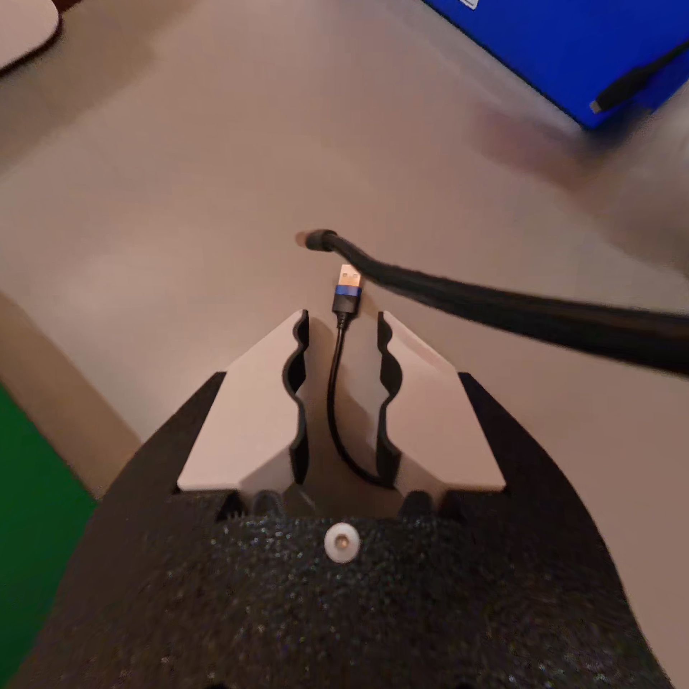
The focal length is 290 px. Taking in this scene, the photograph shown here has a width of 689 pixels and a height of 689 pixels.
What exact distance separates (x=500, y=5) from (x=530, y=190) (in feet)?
0.38

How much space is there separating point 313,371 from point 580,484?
0.15 meters

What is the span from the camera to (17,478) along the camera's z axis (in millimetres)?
119

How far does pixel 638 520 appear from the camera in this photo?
0.482 ft

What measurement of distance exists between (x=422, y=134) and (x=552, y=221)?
0.330 feet

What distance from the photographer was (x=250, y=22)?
8.11 inches

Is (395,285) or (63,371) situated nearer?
(395,285)

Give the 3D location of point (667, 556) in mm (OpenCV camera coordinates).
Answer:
(161, 105, 144)

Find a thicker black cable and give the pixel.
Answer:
(503, 302)

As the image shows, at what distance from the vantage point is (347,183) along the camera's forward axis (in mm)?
183

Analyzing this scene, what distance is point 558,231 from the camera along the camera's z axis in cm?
17.9

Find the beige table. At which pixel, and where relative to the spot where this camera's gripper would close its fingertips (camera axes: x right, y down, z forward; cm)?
(186, 186), offset (-9.7, -8.3, 2.6)

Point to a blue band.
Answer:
[348, 291]

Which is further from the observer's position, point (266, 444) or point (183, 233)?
point (183, 233)

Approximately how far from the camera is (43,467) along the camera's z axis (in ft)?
0.44

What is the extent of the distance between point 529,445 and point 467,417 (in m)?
0.01

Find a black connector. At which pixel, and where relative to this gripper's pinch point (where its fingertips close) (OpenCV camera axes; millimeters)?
[615, 95], offset (153, -126, 11)

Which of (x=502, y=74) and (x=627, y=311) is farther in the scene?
(x=502, y=74)

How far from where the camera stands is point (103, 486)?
14.3 centimetres

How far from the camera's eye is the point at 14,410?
14.6cm

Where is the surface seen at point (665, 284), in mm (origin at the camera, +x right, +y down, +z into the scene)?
(193, -36, 174)

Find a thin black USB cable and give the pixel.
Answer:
[333,391]
